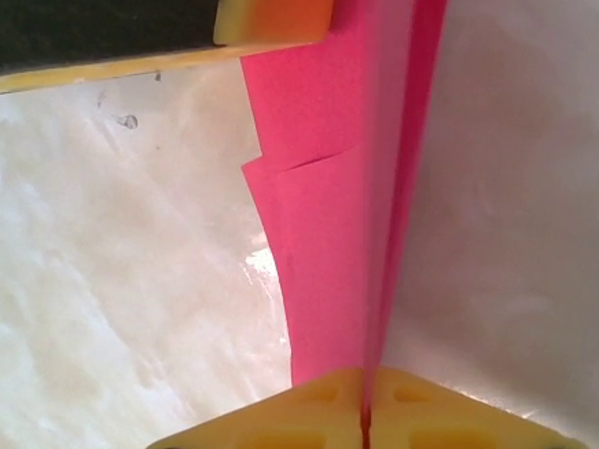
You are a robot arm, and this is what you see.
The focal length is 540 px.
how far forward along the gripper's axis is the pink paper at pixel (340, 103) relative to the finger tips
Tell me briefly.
39 millimeters in the pointing direction.
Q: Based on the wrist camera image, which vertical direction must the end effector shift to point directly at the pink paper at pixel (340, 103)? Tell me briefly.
Should be up.
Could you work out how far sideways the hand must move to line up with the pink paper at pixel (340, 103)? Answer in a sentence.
My estimate is 6 millimeters to the left.
